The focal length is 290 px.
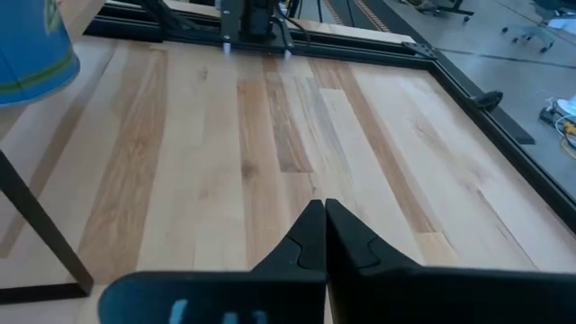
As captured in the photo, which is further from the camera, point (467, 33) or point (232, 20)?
point (467, 33)

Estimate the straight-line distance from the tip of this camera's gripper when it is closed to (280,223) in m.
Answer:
0.184

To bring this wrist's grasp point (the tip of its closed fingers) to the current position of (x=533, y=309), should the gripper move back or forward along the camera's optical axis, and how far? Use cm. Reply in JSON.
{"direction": "back", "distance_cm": 7.3}

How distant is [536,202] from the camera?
388 mm

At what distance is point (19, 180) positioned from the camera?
0.432ft

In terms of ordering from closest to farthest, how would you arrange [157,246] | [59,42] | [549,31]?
1. [59,42]
2. [157,246]
3. [549,31]

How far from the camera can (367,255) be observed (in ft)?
0.213

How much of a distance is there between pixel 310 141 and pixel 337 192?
85mm

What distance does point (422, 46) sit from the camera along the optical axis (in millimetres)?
654

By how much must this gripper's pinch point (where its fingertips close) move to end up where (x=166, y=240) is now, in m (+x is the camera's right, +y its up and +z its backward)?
(-0.121, -0.047, -0.143)

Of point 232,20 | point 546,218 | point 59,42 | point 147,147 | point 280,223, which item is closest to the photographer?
point 59,42

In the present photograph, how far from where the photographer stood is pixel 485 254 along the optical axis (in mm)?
311

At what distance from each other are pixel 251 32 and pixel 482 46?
3925mm

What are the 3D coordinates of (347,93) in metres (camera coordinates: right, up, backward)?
(0.090, 0.120, -0.486)

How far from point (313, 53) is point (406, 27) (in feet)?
10.981

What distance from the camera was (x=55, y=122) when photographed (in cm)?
31.8

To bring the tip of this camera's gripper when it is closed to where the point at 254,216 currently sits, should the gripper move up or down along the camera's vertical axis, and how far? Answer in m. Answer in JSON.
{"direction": "down", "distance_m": 0.032}

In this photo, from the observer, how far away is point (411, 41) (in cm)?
67.5

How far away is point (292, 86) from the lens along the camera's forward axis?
465mm

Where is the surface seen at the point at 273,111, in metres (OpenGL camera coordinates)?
(-0.029, 0.076, -0.410)

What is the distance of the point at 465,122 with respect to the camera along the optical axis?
497mm

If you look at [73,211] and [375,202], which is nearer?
[73,211]

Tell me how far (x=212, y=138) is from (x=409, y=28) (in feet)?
11.930

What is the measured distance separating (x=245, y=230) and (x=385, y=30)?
338.1 centimetres

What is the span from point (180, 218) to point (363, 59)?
18.46 inches

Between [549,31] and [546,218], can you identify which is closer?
[546,218]

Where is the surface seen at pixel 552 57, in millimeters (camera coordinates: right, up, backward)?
(3241, 1354, -3628)
